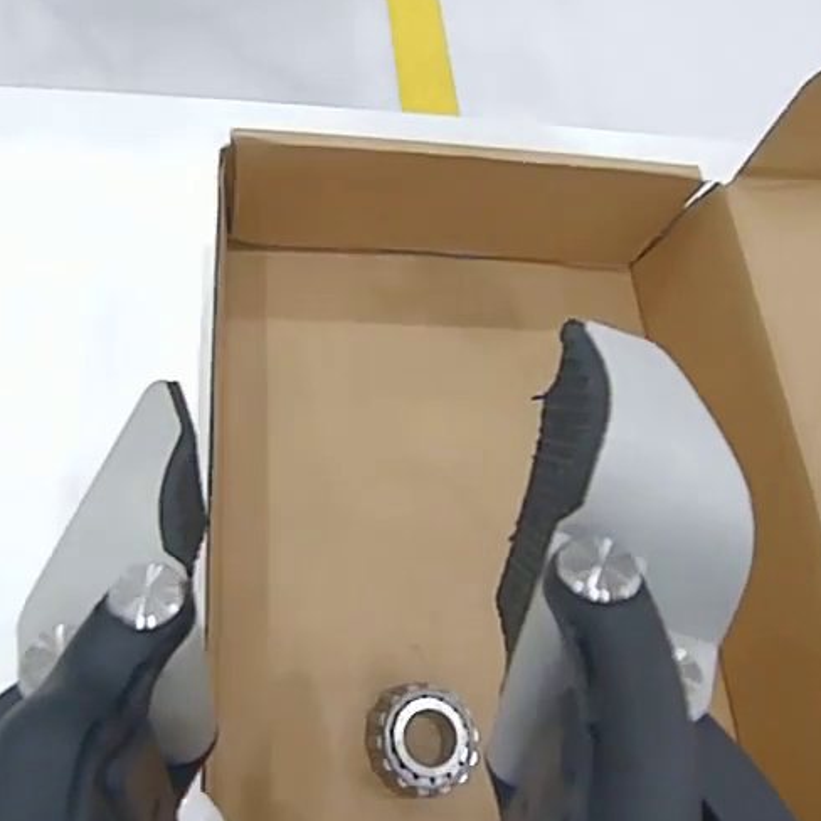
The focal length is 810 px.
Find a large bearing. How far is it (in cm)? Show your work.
Position in the image: (409, 715)
Opposite edges: (423, 685), (423, 796)
Size in pixels = 796 - 685 = 111 px
True size ≈ 3.6 cm
Distance from the camera = focal length * true size / size in pixels = 810 * 3.6 / 111 = 26.3 cm
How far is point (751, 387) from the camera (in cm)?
31.4
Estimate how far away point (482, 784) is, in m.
0.282
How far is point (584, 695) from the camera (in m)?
0.076
